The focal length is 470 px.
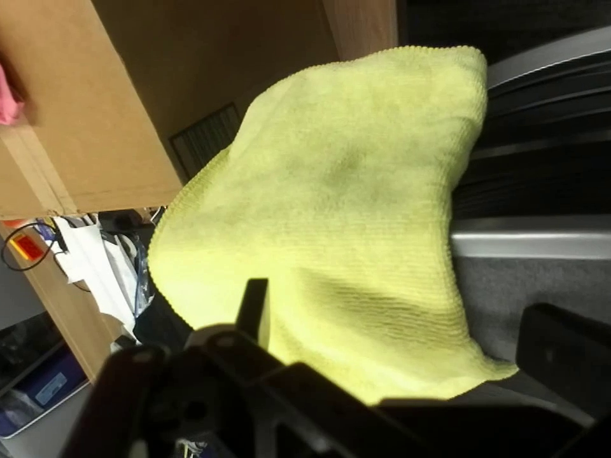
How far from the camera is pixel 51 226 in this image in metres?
1.105

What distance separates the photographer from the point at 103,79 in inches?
12.40

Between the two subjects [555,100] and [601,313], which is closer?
[601,313]

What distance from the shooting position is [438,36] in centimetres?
115.4

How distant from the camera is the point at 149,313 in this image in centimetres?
89.2

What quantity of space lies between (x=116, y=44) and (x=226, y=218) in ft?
0.534

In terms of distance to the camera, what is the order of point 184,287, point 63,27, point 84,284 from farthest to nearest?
point 84,284 → point 63,27 → point 184,287

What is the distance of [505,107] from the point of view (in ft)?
2.034

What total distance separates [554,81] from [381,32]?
0.897 ft

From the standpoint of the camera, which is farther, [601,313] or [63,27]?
[63,27]

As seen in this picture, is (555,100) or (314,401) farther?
(555,100)

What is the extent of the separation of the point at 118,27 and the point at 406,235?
247 mm

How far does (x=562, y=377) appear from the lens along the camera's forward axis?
13.5cm

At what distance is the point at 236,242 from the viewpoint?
7.60 inches

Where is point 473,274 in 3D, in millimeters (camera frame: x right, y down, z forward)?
(51, 14, 142)

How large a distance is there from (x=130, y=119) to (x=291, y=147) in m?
0.150

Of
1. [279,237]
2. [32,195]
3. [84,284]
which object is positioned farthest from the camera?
[84,284]

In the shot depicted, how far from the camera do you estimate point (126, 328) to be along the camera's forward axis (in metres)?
1.091

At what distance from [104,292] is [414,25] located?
0.992 meters

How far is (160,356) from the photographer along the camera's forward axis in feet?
0.355

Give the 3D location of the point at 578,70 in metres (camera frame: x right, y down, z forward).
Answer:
(0.335, -0.194, 0.573)

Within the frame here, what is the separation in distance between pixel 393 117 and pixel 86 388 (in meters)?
1.894

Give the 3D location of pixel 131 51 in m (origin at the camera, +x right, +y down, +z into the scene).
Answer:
(-0.112, -0.114, 0.302)
